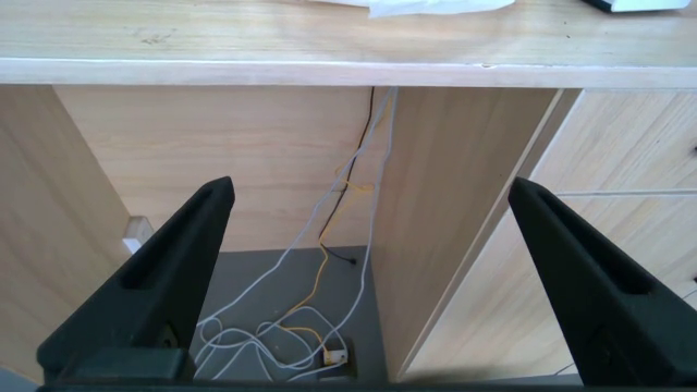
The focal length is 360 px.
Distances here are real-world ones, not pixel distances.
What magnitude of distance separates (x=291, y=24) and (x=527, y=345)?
79.1 cm

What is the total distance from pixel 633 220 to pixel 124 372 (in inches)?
20.96

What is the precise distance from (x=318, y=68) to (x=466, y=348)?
697mm

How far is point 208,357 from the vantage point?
103.0 cm

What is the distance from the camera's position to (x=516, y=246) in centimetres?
45.3

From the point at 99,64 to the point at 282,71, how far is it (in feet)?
0.386

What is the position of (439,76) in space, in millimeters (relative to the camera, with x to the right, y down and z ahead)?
(64, -90, 253)

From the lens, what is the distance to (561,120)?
306 mm

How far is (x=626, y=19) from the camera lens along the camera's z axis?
0.341 meters

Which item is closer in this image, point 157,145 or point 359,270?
point 157,145

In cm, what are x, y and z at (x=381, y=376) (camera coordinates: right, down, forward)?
(9.4, 49.4, 103.0)

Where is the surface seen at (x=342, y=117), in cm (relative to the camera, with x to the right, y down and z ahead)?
(-1.5, -20.9, 86.6)

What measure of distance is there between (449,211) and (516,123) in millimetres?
211

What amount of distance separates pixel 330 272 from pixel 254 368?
36.2 centimetres

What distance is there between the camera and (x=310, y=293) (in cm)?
115.3

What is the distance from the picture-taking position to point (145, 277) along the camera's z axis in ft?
0.278

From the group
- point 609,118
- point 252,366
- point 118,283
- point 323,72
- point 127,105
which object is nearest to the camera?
point 118,283

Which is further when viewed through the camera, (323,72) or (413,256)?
(413,256)

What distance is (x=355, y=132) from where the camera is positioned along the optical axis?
2.956ft

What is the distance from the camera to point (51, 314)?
733mm

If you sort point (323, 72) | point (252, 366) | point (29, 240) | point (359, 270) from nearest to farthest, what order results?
point (323, 72) → point (29, 240) → point (252, 366) → point (359, 270)

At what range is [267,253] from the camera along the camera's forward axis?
1.232 m

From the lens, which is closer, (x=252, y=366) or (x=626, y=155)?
(x=626, y=155)
